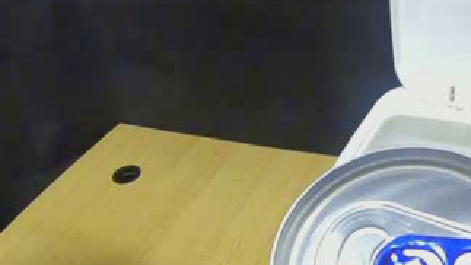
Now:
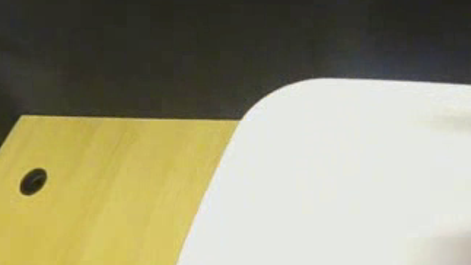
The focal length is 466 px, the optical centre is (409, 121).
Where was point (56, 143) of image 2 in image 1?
[153, 148]
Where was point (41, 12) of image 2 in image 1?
[190, 26]
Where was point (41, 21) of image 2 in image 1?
[186, 34]
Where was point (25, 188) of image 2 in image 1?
[117, 178]
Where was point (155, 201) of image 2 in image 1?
[239, 204]
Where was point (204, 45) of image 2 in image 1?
[322, 77]
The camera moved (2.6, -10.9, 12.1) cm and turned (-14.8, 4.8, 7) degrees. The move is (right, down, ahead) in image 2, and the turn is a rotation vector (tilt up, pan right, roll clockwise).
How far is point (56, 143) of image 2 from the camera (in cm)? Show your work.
Same point in image 1: (153, 148)
Lens distortion: too large to triangulate
Depth by eye ≈ 58.1 cm
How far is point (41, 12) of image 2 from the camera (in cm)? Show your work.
Same point in image 1: (190, 26)
Lens distortion: too large to triangulate
Depth by eye ≈ 36.3 cm
